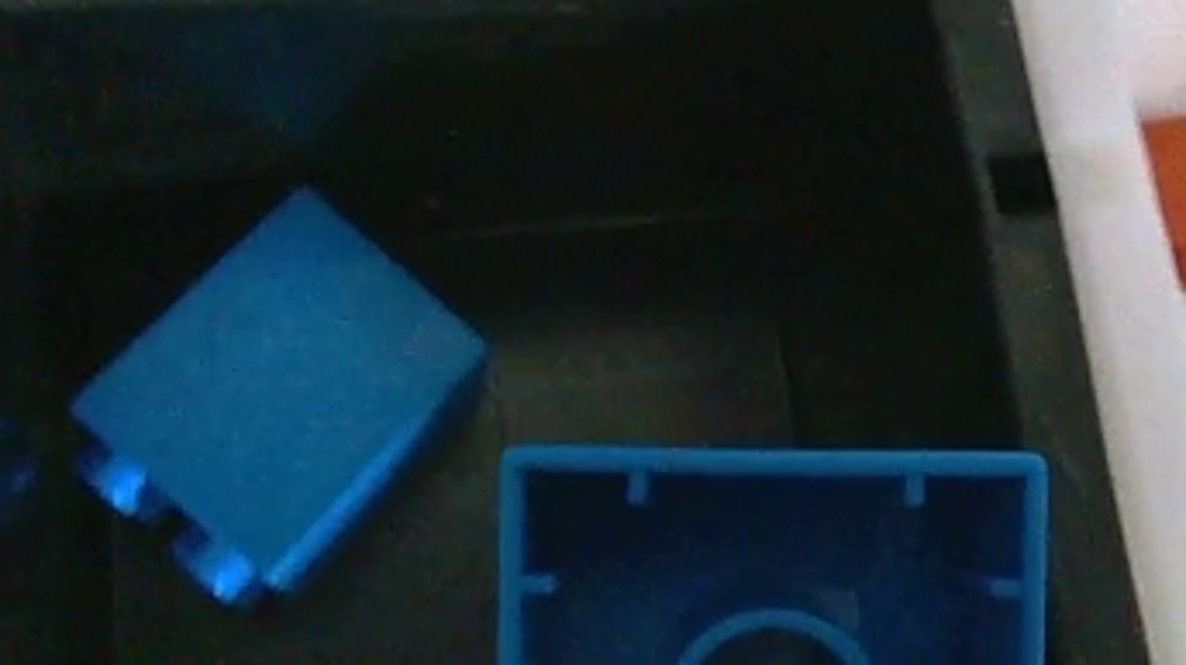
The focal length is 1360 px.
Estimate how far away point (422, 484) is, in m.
0.194
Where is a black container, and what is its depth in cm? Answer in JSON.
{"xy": [711, 156], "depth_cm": 18.7}
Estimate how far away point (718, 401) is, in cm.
20.6
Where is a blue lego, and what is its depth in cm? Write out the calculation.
Position in the image: (267, 408)
Endpoints: (156, 523), (398, 268)
Size in pixels = sqrt((398 - 156)^2 + (523 - 268)^2) = 352 px
Real size ≈ 4.2 cm
Depth = focal length * real size / size in pixels = 1360 * 4.2 / 352 = 16.2 cm
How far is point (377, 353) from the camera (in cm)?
16.6
